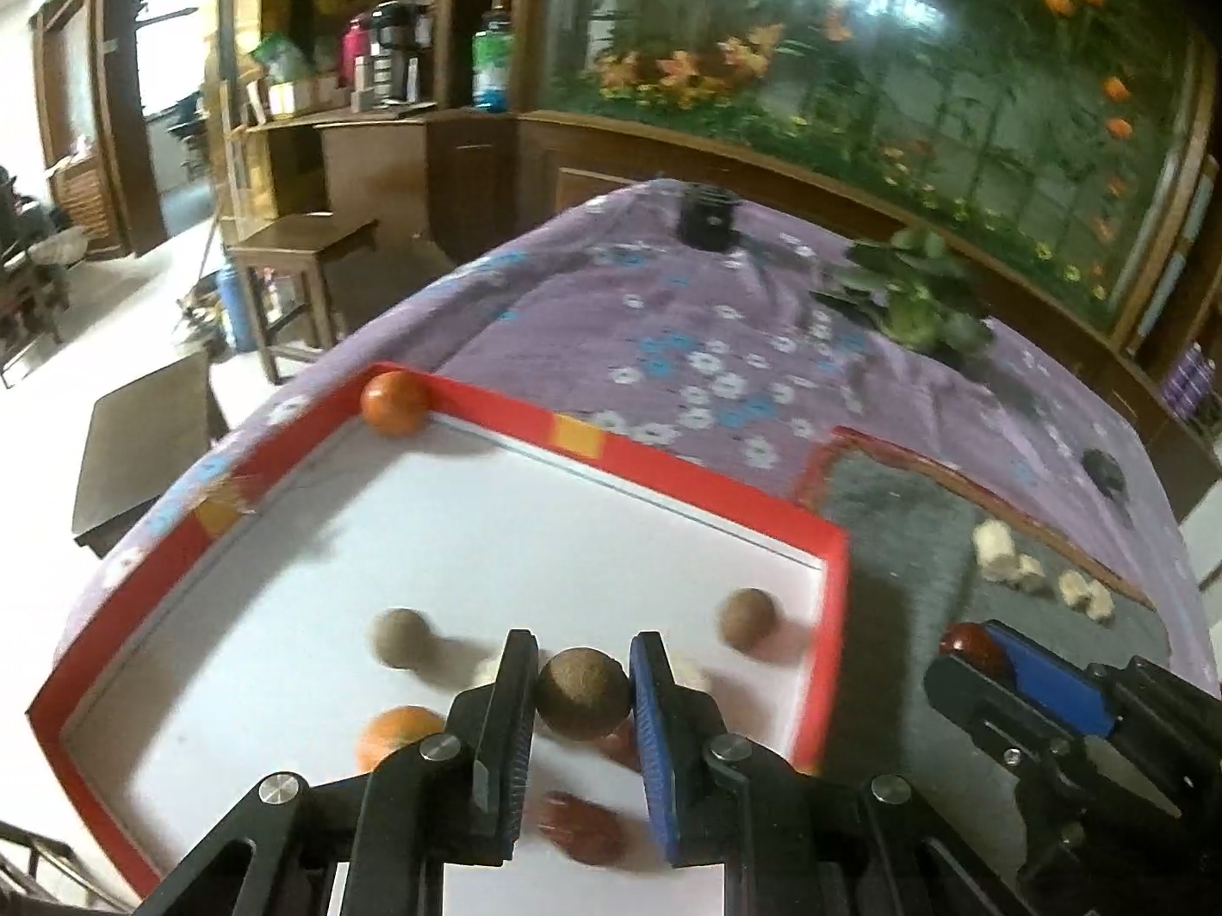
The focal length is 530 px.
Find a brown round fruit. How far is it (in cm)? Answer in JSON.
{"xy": [579, 690], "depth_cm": 10.9}
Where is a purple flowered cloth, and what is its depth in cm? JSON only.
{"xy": [714, 359], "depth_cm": 35.3}
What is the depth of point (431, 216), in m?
1.292
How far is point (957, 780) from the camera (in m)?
0.173
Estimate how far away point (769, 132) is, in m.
0.996
